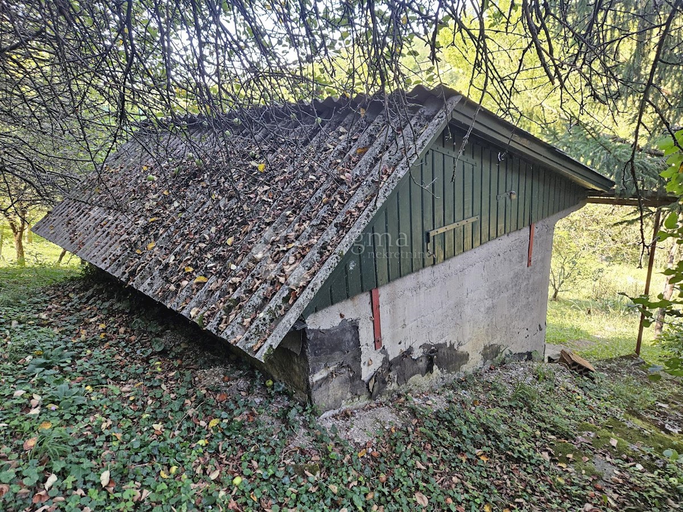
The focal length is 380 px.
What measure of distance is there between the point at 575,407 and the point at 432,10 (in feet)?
21.7

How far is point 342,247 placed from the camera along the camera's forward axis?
353 cm

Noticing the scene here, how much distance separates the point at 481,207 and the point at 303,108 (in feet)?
10.2

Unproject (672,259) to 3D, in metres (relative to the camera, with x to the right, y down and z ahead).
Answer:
(12.03, 0.11, 13.84)

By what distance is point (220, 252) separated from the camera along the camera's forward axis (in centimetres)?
423

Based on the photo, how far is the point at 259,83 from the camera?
9.37 ft

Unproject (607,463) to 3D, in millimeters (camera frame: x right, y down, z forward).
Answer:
(3457, 2695, 4945)

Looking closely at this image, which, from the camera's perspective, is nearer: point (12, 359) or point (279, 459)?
point (279, 459)

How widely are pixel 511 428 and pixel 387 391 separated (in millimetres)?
1849

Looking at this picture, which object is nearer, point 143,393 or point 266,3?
point 266,3

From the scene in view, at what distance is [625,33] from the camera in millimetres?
2141

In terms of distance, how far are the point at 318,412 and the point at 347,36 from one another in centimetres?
358

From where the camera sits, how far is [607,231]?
16.3 m

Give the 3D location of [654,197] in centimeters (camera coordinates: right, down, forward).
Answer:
(611, -114, 742)

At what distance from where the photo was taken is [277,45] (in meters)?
3.12

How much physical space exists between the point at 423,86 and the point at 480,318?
4032 millimetres

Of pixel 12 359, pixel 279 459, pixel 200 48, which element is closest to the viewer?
pixel 200 48

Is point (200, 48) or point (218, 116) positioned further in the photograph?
point (218, 116)

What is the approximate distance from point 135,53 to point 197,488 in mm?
3228

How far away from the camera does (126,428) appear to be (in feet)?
11.7

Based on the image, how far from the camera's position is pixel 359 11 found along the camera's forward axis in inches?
92.5

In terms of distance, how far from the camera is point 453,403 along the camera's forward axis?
5.38m

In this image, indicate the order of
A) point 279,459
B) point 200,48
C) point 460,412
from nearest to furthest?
point 200,48
point 279,459
point 460,412
